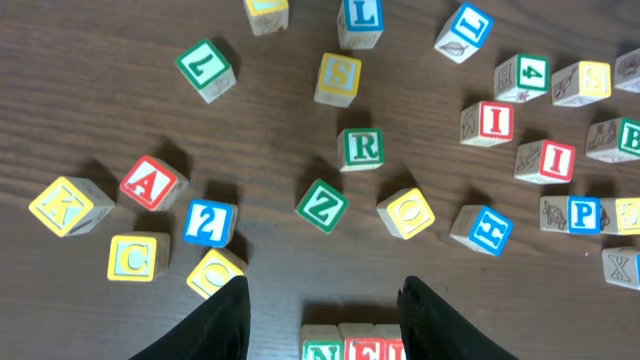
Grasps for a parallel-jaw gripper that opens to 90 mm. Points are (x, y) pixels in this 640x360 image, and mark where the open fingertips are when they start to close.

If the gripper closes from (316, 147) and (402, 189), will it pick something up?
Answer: No

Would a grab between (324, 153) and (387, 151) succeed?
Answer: Yes

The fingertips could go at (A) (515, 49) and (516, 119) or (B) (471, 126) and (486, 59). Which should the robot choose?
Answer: A

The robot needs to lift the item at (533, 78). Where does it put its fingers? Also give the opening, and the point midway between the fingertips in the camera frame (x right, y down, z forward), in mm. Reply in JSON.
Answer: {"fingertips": [[490, 65], [536, 99]], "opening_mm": 53, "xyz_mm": [172, -88, 290]}

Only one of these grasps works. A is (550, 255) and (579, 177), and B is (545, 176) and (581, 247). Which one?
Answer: A

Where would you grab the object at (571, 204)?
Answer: [[534, 243], [584, 185]]

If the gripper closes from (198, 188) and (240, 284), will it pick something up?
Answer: Yes

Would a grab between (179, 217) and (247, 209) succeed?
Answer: Yes

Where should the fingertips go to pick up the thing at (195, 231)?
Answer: [[206, 186], [223, 297]]

